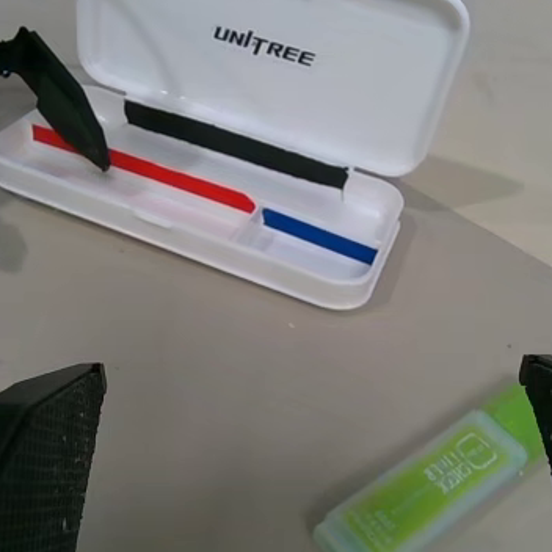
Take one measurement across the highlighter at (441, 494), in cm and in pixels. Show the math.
Real size ~ 2.5 cm
Edge pixels: (412, 455), (459, 517)
Size in the image = sqrt((459 - 412)**2 + (517 - 455)**2) = 78 px
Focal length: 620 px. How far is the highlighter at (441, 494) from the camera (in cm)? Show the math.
Distance = focal length * real size / size in the image = 620 * 2.5 / 78 = 19.9 cm
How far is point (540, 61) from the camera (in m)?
0.50
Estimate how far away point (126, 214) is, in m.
0.29
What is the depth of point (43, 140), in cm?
32.4
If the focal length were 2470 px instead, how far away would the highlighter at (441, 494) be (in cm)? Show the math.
Distance = focal length * real size / size in the image = 2470 * 2.5 / 78 = 79.2 cm
